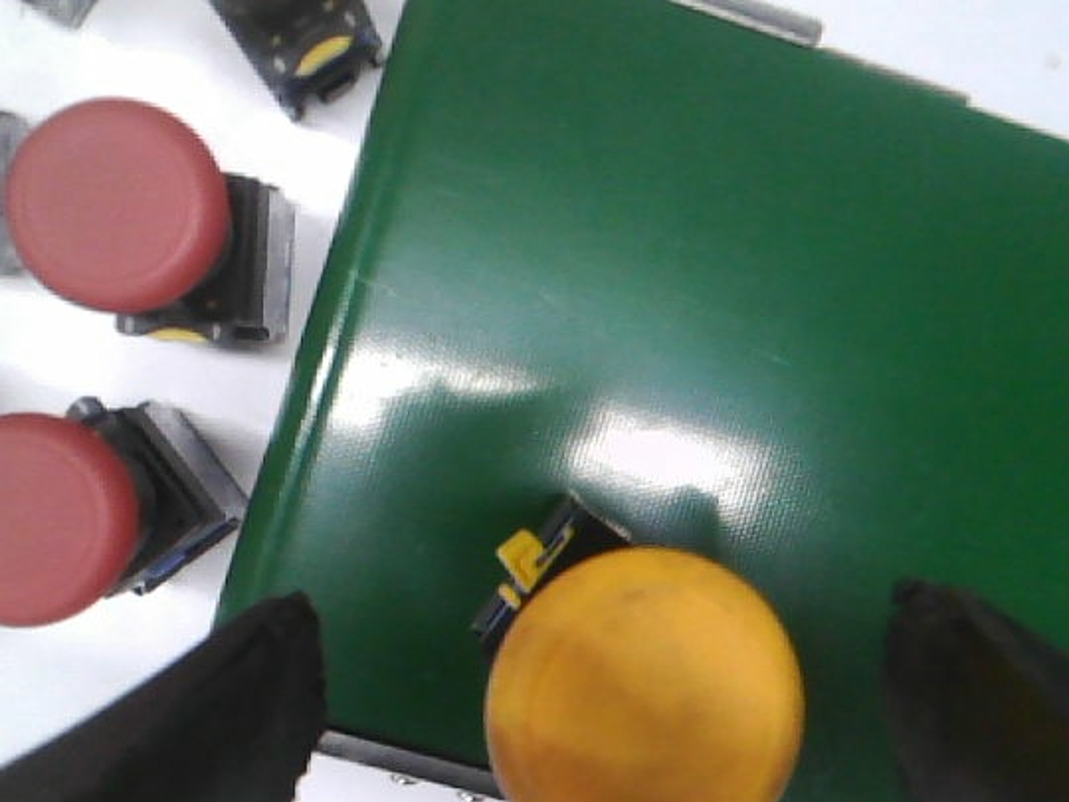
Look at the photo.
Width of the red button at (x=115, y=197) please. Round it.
0.04 m
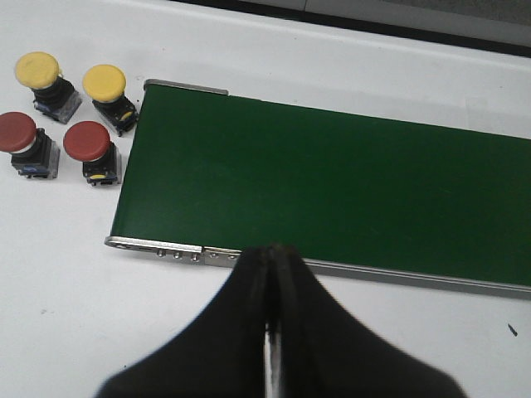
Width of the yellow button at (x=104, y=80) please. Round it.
0.04 m
